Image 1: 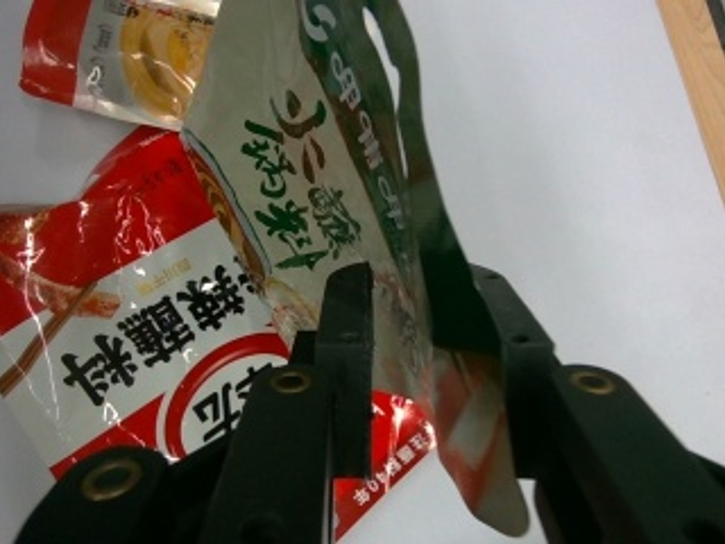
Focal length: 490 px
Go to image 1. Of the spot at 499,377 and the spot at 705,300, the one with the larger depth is the spot at 705,300.
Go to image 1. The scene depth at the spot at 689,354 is 32.8 cm.
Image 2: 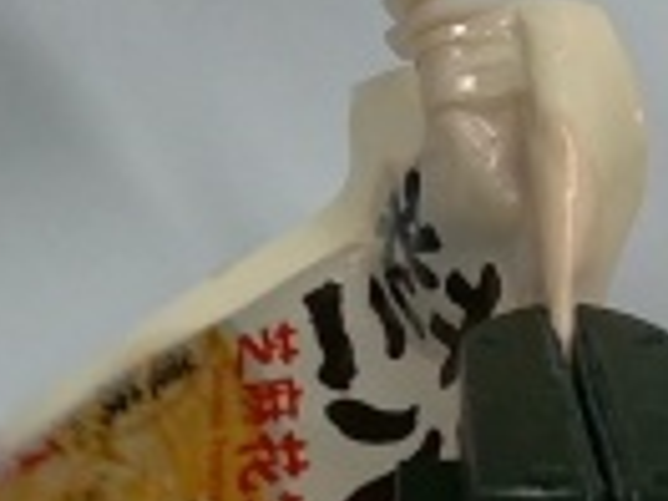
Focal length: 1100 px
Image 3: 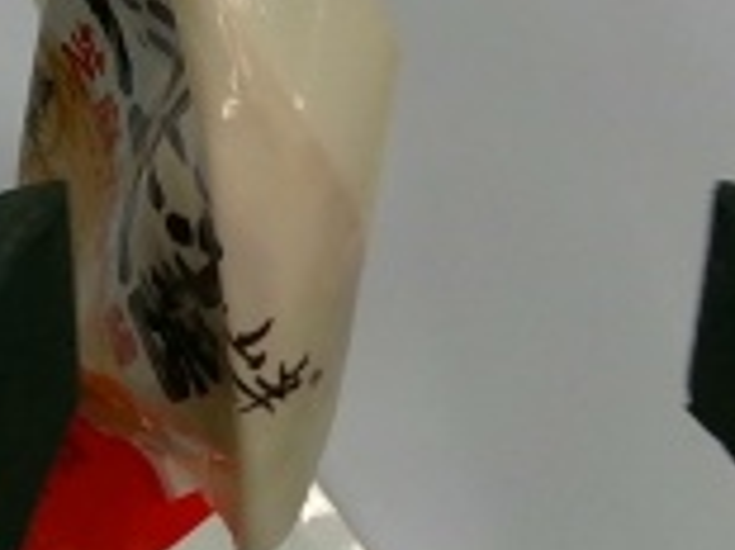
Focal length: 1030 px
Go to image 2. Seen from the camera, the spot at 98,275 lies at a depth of 22.7 cm.
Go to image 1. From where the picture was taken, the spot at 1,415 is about 21.4 cm away.
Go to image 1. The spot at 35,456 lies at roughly 21.5 cm from the camera.
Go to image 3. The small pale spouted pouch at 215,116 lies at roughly 7.8 cm from the camera.
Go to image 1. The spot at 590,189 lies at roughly 32.6 cm from the camera.
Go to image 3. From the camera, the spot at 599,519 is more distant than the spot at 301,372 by 18.6 cm.
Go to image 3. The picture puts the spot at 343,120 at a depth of 7.9 cm.
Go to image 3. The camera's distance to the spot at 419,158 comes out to 28.7 cm.
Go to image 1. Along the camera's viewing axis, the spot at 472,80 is 31.4 cm out.
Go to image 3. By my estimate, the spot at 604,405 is 28.2 cm from the camera.
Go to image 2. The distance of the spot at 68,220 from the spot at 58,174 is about 1.3 cm.
